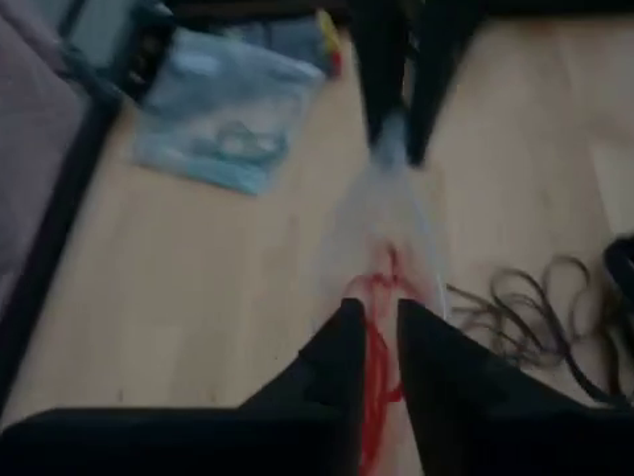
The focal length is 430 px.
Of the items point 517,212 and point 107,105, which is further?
point 107,105

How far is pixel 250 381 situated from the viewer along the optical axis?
1.042 ft

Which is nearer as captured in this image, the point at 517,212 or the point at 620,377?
the point at 620,377

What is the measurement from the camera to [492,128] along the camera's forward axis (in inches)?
15.48

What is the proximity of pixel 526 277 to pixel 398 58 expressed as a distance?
0.821ft

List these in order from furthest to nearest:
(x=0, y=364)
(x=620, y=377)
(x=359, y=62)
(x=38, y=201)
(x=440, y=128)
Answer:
(x=38, y=201) → (x=440, y=128) → (x=0, y=364) → (x=620, y=377) → (x=359, y=62)

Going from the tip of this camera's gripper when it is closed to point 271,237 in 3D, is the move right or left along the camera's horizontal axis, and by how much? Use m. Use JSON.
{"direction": "left", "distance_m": 0.056}

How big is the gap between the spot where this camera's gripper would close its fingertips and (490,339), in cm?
23.1

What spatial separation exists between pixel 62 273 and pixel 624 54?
22.78 inches

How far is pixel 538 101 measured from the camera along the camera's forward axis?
401mm

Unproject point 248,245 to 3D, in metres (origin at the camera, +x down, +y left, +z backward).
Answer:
(0.006, 0.058, -0.372)

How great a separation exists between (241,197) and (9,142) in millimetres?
960

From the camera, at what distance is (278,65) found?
0.44m

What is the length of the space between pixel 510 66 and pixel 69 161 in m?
0.45

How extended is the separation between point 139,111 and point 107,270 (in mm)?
175

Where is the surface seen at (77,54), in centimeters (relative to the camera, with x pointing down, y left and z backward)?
(-19.5, 25.5, -47.0)

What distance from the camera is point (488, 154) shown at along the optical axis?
0.38 m

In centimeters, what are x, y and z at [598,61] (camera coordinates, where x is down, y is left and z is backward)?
(-17.9, -28.6, -41.4)

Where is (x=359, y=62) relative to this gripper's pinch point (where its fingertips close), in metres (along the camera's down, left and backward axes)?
(-0.075, 0.003, -0.026)

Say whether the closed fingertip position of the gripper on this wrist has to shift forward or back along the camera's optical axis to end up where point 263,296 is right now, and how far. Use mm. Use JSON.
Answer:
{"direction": "forward", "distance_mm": 240}

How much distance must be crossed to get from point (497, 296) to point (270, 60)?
1.052 feet

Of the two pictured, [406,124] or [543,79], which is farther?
[543,79]

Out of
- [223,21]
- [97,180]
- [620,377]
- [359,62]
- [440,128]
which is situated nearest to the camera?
[359,62]

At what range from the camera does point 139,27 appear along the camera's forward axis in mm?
518

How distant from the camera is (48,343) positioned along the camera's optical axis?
0.36m

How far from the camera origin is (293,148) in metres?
0.41

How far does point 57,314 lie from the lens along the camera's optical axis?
1.210 feet
